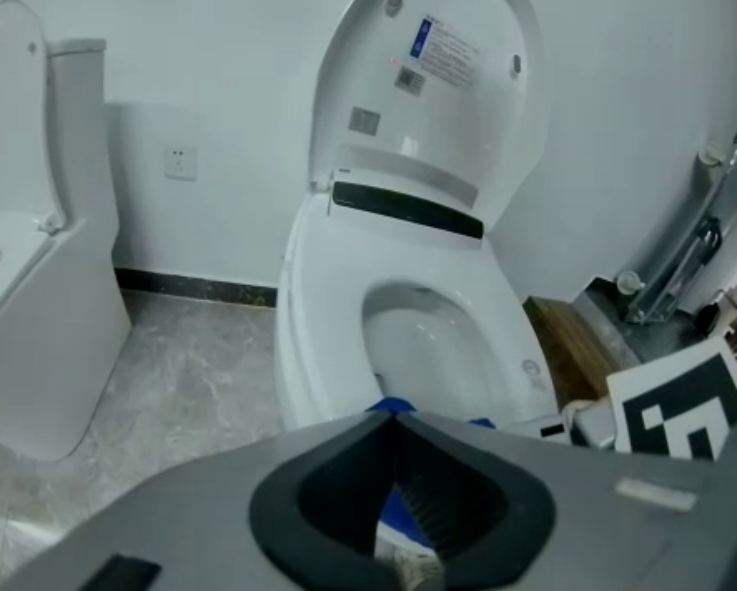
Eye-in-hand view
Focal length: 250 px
Question: Is the surface at column 514, row 288 located more distant from the camera compared to the surface at column 483, row 237? Yes or no?
Answer: Yes

Question: camera to the surface at column 185, row 260 distance pls
Answer: 67.6 centimetres from the camera.

Question: Estimate the camera's range to the surface at column 591, row 288.
Answer: 104.0 centimetres from the camera.

